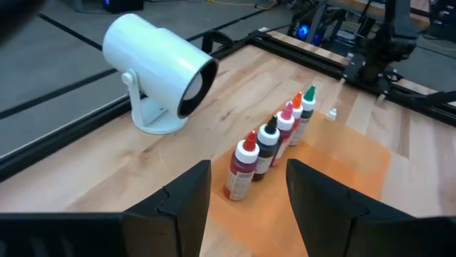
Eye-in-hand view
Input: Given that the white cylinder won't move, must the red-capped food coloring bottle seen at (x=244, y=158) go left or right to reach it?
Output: left
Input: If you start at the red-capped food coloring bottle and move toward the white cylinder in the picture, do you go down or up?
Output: up
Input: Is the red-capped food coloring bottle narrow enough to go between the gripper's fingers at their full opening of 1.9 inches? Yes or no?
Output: yes
